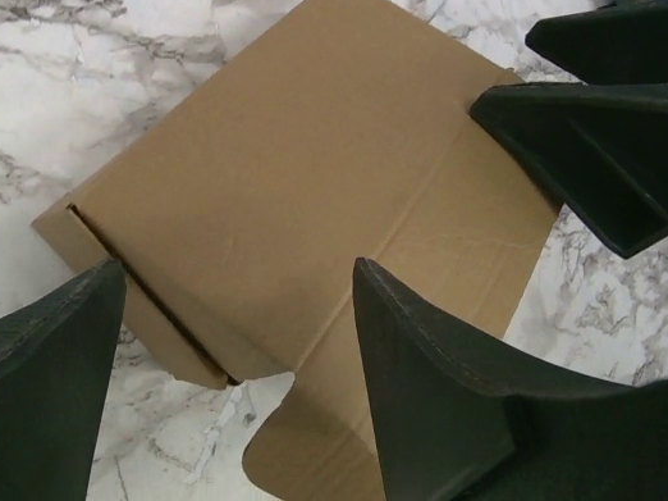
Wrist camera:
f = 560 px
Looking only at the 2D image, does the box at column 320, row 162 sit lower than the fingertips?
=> no
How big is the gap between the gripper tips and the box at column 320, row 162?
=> approximately 0.070 m
